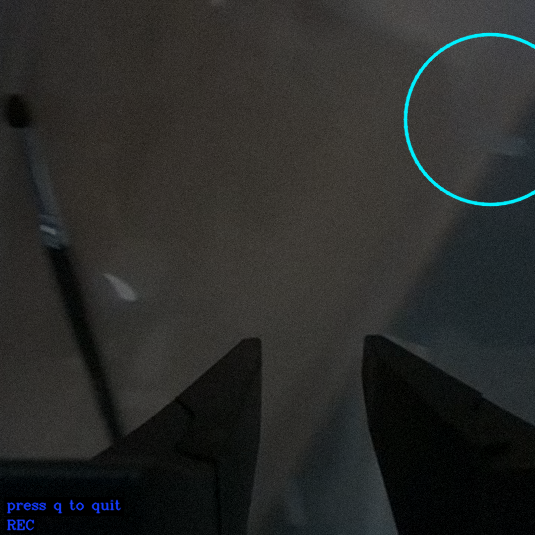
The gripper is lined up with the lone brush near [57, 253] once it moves seven centimetres left and one centimetre up.
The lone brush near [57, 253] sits fourteen centimetres from the camera.
